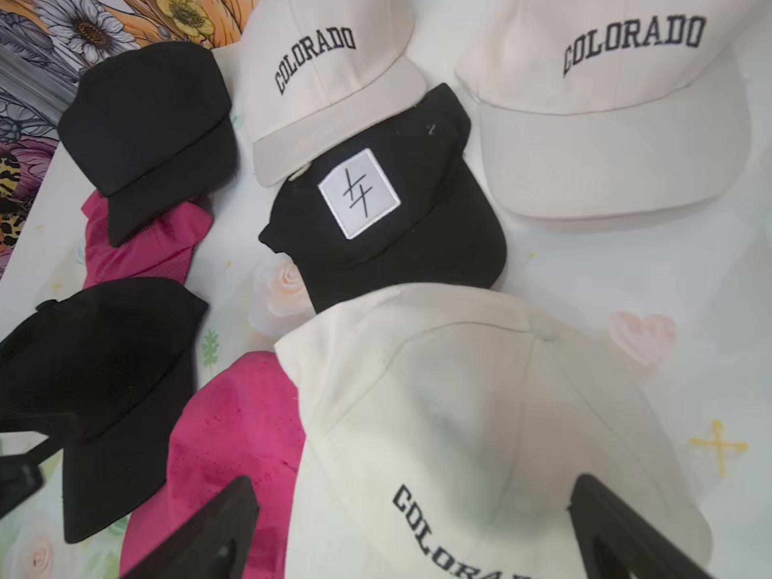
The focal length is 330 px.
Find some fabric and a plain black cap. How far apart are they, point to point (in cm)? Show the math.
Fabric: pixel (329, 76), depth ≈ 29.8 cm
Plain black cap: pixel (96, 357), depth ≈ 30.2 cm
Offset in the image plane ≈ 32.4 cm
Depth offset = 30.2 - 29.8 = 0.4 cm
Straight-line distance = sqrt(offset in the image plane^2 + depth offset^2) = sqrt(32.4^2 + 0.4^2) = 32.4 cm
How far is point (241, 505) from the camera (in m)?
0.08
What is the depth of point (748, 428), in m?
0.18
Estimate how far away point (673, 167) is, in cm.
21.6
